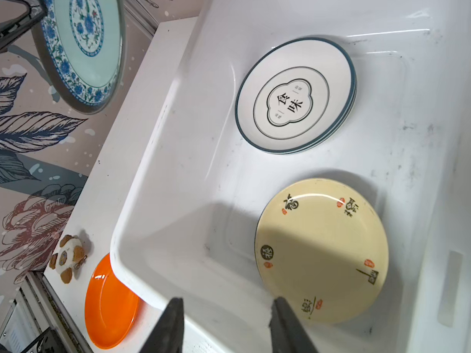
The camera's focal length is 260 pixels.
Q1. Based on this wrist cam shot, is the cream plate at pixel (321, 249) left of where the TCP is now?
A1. no

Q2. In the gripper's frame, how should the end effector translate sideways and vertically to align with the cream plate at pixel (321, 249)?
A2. right 11.5 cm, then down 13.8 cm

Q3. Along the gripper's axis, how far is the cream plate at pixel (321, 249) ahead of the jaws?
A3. 16.8 cm

